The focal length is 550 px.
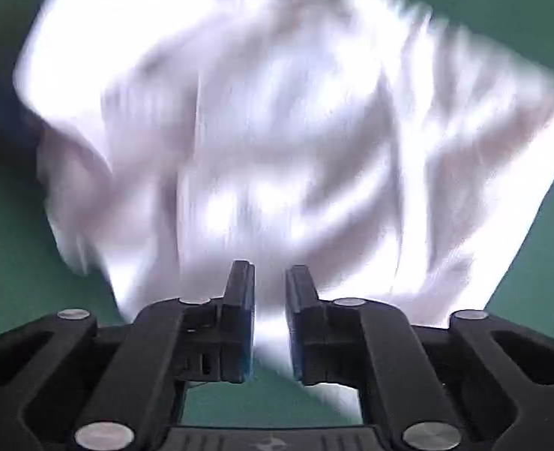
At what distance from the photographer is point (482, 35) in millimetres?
328

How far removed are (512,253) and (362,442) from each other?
0.638 feet

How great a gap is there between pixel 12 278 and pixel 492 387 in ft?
0.81

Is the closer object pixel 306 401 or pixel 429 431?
pixel 429 431

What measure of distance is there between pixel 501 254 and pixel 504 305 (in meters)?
0.02

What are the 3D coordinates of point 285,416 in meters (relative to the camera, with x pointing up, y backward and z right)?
(-0.075, -0.207, 0.004)

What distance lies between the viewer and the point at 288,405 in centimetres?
20.9

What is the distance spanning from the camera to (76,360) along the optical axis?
0.08m

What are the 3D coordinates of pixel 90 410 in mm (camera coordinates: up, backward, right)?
(-24, -65, -23)

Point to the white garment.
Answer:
(291,100)

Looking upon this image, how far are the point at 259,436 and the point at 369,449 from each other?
0.042 ft

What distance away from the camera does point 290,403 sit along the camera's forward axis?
8.24 inches

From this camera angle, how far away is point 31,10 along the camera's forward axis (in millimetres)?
418

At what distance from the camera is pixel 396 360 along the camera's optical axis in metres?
0.08

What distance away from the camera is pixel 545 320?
0.710 feet

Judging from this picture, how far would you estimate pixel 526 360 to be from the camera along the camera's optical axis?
7.9 centimetres
